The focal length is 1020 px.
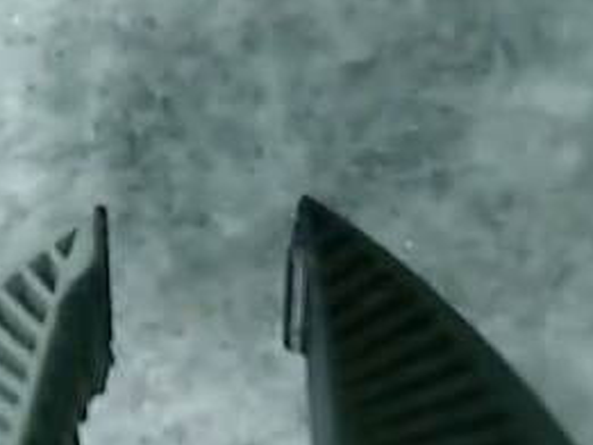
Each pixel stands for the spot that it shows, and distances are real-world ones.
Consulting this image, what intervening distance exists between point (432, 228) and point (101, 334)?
0.133ft

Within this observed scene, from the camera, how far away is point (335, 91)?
0.12 metres

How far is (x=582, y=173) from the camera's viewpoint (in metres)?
0.12

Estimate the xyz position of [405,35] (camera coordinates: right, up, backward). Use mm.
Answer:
(12, 21, -115)

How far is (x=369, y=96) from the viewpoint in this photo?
0.386ft

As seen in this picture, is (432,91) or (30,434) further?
(432,91)

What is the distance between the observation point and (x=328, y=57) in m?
0.12

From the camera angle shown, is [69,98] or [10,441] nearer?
[10,441]

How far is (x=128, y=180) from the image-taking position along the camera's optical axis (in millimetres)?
121

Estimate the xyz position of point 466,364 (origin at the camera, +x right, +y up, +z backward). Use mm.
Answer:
(16, -13, -100)

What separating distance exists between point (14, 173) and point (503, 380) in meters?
0.06

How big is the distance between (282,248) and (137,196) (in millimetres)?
19

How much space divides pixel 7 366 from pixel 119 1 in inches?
1.69

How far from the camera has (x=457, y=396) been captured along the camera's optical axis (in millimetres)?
97

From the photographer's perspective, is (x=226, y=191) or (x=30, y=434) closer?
(x=30, y=434)

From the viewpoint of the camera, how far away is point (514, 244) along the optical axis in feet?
0.41

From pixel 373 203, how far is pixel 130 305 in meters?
0.03

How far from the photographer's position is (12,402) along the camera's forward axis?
0.305ft

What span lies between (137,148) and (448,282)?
0.133ft

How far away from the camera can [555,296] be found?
12.6cm

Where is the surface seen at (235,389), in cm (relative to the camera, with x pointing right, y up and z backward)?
(-0.8, -2.1, -13.0)
